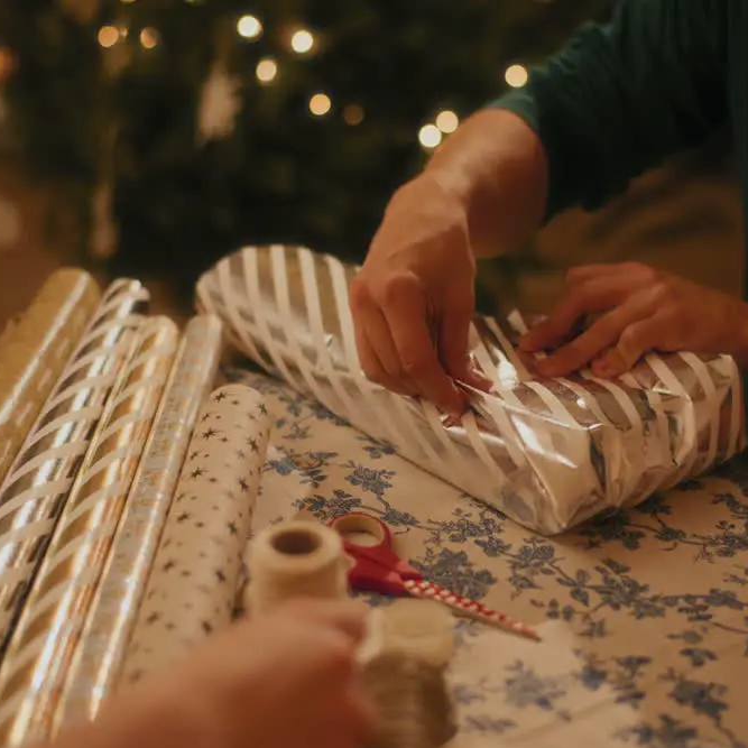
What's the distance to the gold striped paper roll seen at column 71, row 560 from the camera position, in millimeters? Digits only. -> 921
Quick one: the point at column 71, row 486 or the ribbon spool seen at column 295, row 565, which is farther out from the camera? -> point at column 71, row 486
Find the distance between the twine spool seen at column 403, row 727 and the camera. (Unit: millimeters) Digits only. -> 804
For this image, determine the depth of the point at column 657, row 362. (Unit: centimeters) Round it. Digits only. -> 109
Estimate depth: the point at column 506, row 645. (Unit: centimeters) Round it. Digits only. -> 93
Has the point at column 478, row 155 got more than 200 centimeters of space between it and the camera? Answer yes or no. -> no
